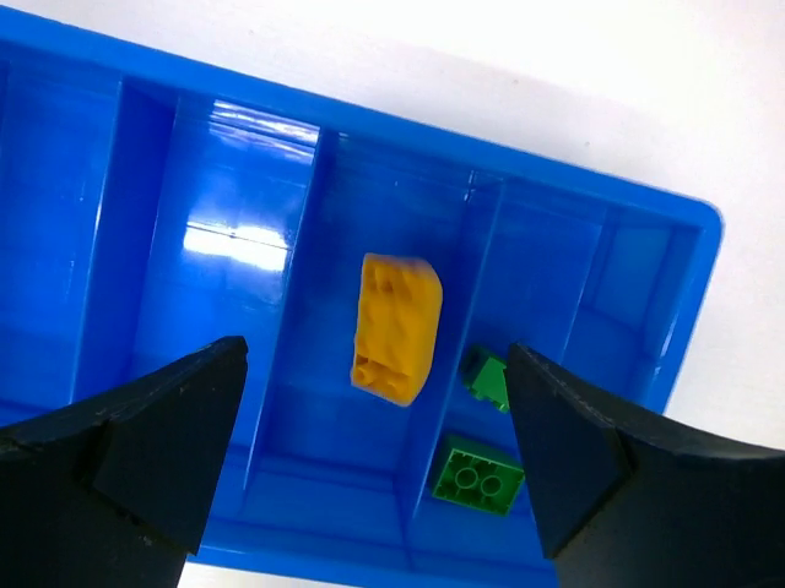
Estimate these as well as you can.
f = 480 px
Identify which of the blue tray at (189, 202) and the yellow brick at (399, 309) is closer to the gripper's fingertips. The yellow brick.
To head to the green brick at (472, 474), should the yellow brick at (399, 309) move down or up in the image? Down.
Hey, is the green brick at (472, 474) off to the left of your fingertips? No.
